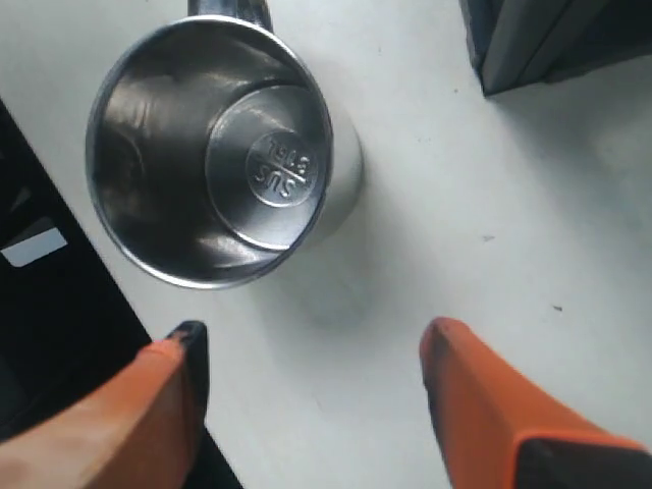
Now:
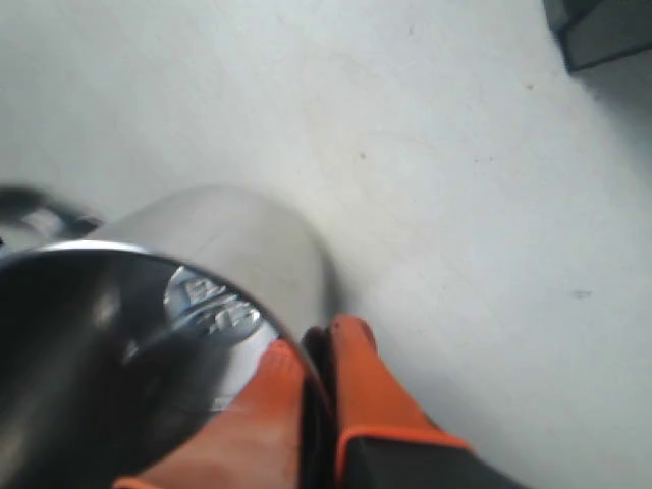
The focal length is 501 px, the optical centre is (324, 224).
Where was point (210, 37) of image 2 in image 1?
hidden
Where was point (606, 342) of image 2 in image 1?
[502, 271]
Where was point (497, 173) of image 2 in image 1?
[432, 150]
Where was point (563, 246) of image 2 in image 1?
[475, 201]
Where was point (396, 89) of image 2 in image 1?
[368, 91]
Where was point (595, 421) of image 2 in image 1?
[495, 330]
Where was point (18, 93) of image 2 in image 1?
[93, 80]
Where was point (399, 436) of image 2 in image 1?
on the gripper
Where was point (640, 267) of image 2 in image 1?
[524, 217]
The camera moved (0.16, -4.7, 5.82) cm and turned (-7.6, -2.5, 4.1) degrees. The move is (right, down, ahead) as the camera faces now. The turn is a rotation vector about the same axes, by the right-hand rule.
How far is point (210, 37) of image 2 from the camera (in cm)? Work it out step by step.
Match in image 1: hidden, so can't triangulate
Estimated depth ≈ 15.7 cm
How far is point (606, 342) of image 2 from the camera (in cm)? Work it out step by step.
Match in image 1: (502, 271)
Lens distortion: small
With the camera's turn undone = (502, 271) rotated by (7.6, 2.5, -4.1) degrees = (527, 191)
Disparity in y = 191 − 342 = -151 px
Pixels from centre = 191 − 224 = -33 px
Depth = (focal length × move down − pixels from centre × move ahead) ÷ disparity = (501 × (-4.7) − (-33) × 5.82) ÷ (-151) = (-2354.7 − (-192.06)) ÷ (-151) = -2162.64 ÷ (-151) = 14.3 cm
